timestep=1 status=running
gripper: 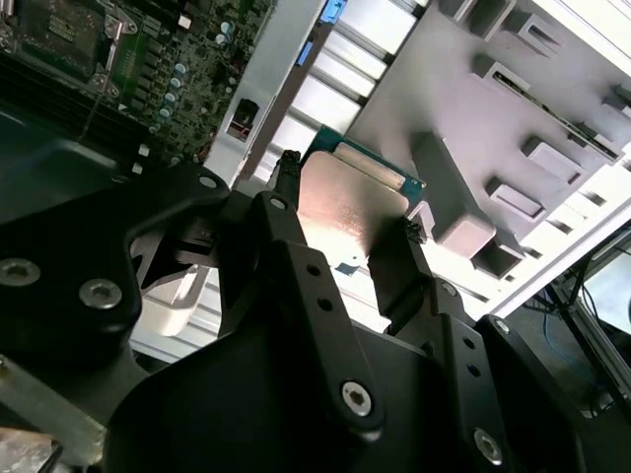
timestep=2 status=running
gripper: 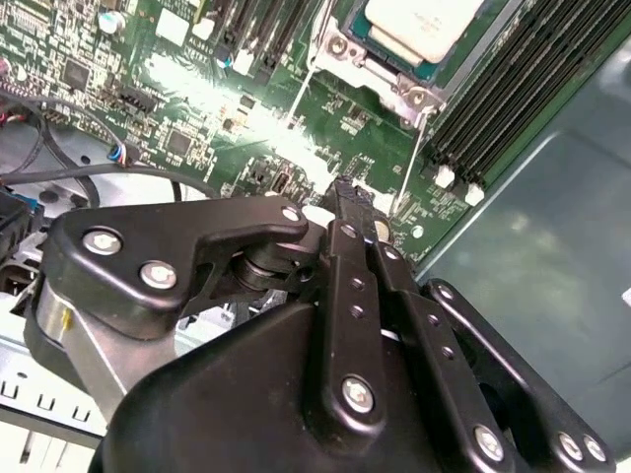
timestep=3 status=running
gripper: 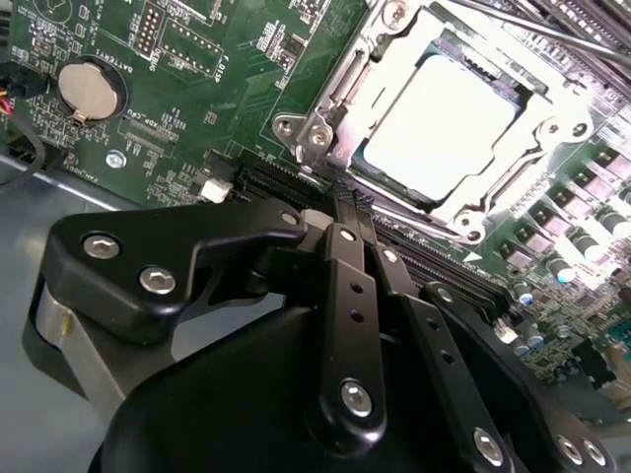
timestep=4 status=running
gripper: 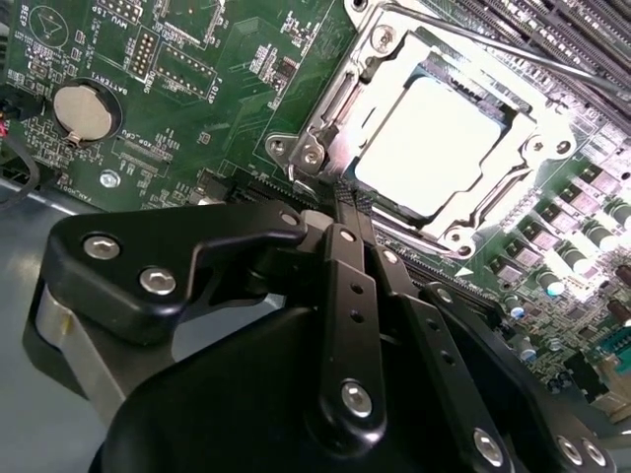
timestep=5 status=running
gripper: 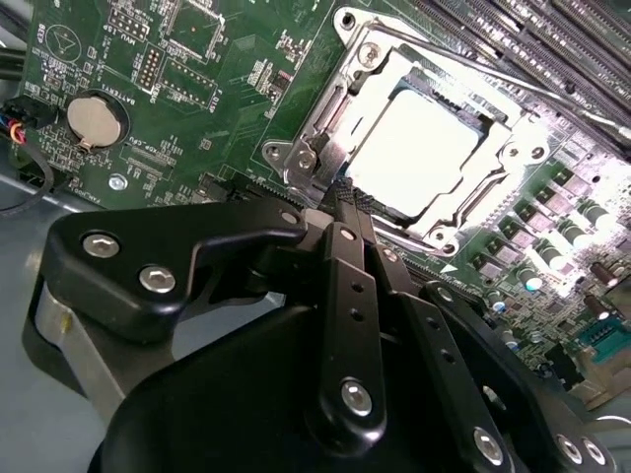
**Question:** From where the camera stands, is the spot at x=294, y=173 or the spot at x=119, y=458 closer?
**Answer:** the spot at x=119, y=458

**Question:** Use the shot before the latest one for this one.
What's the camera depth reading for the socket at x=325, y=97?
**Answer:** 13.5 cm

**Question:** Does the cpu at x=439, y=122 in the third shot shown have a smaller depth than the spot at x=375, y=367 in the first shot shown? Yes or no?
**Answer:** no

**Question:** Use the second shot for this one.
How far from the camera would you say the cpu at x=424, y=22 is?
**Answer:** 17.2 cm

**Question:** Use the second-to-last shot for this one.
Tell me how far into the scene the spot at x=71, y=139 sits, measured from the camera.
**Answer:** 14.1 cm

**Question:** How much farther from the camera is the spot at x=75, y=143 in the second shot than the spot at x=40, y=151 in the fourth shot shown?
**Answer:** 7.7 cm

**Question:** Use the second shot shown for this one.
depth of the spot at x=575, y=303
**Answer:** 14.5 cm

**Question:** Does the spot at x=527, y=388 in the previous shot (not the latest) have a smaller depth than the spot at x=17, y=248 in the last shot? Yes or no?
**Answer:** yes

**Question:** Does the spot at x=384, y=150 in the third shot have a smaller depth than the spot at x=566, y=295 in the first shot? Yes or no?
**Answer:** yes

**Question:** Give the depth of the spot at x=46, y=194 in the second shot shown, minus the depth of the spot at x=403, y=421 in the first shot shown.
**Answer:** 17.8 cm

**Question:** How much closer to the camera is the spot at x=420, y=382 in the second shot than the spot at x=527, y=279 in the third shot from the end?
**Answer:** 10.5 cm

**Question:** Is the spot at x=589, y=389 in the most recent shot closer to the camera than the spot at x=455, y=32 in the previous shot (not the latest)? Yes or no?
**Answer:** no

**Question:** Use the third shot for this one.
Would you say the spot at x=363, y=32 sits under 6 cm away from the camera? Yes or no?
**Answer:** no

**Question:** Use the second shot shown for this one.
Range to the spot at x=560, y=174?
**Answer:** 18.2 cm

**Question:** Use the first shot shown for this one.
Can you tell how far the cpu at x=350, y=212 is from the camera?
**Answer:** 14.7 cm

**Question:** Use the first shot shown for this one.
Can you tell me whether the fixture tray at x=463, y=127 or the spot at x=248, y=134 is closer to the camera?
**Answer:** the spot at x=248, y=134

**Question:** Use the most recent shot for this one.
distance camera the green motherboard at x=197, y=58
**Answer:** 14.3 cm

